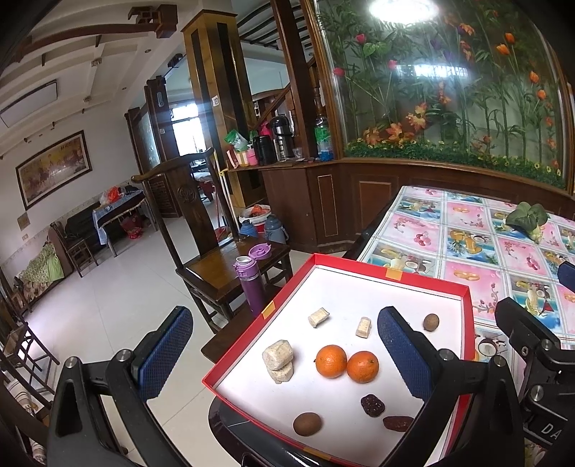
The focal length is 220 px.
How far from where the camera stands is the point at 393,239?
42.3 cm

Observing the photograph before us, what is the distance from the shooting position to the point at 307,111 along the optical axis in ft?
4.69

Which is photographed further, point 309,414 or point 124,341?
point 124,341

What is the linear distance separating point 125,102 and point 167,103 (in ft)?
5.13

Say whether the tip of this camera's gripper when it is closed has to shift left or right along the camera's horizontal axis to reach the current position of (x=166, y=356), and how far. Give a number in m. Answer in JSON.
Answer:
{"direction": "left", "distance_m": 0.049}

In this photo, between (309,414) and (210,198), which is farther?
(210,198)

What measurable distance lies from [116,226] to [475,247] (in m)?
4.27

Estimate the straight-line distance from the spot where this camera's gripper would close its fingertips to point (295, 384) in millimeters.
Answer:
136

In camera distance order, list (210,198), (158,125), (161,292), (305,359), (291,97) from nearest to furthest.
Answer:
(305,359) → (291,97) → (161,292) → (158,125) → (210,198)

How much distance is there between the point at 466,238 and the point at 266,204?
1.97m

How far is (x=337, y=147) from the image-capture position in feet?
4.64

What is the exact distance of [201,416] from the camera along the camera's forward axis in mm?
729

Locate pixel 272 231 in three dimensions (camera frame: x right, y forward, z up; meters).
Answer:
(-0.099, 1.714, 0.089)

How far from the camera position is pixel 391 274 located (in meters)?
0.30

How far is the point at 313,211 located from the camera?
1605 mm

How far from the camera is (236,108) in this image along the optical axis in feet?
5.98

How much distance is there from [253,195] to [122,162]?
11.896 feet

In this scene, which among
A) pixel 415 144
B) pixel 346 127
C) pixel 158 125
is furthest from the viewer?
pixel 158 125

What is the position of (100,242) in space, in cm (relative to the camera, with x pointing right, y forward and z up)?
(-310.0, 275.9, 1.2)

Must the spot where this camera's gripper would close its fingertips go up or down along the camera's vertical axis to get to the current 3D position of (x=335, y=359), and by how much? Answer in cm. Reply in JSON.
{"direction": "down", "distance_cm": 7.8}

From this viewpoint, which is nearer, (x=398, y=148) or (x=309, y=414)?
(x=309, y=414)

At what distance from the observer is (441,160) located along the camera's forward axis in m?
1.06

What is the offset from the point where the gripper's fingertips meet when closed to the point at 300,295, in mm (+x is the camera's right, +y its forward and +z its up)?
(23, 191, -43)

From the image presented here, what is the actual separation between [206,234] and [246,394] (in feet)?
3.19

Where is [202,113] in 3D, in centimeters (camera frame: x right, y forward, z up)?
(-83.9, 185.5, 130.8)

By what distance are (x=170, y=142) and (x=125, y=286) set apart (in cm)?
233.8

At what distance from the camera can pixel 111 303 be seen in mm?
1644
